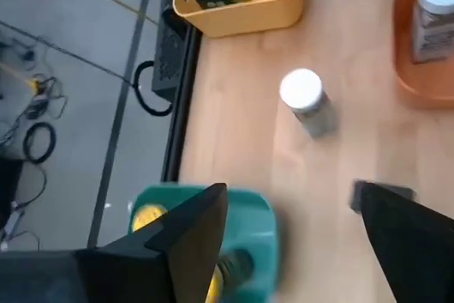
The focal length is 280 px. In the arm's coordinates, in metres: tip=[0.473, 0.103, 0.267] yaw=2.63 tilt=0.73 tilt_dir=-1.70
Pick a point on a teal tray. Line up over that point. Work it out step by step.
Teal tray: pixel (257, 226)
Spot straight below the gripper: (343, 229)
Offset right in the picture ≈ -0.114 m
Offset up in the picture ≈ 0.007 m
Picture right, in the arm's axes = (cos(yaw), sin(yaw)) = (cos(2.63), sin(2.63)) = (-0.872, 0.490)
Picture up, in the arm's axes = (-sin(yaw), cos(yaw)) = (-0.490, -0.872)
Move = offset right × picture right + offset up × picture up = -0.114 × (-0.872, 0.490) + 0.007 × (-0.490, -0.872) = (0.096, -0.062) m
Goal = tip + move = (0.473, 0.103) + (0.096, -0.062) = (0.569, 0.041) m
Distance to move = √(0.096² + (-0.062)²) = 0.114 m
Already lined up (within 0.02 m)? 0.114 ≥ 0.02, so no
